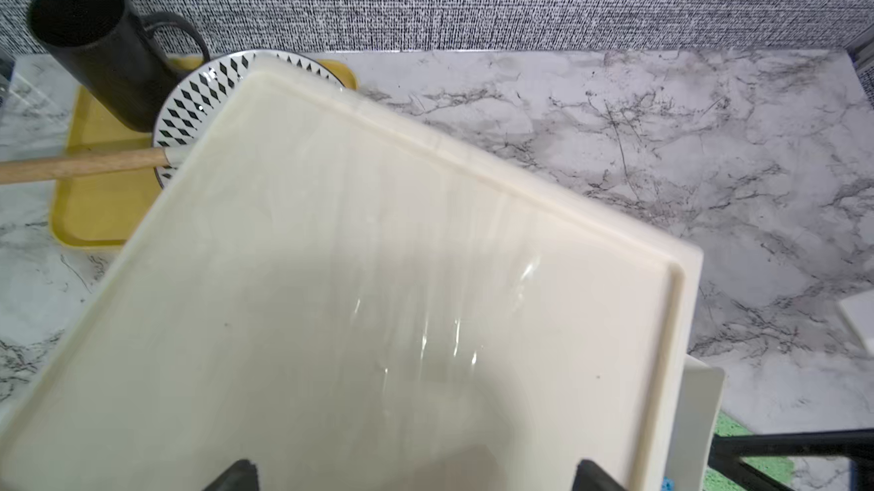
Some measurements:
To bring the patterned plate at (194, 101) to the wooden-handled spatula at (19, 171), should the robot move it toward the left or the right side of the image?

Left.

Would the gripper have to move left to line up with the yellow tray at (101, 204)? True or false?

True.

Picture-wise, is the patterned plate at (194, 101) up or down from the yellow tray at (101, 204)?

Up.

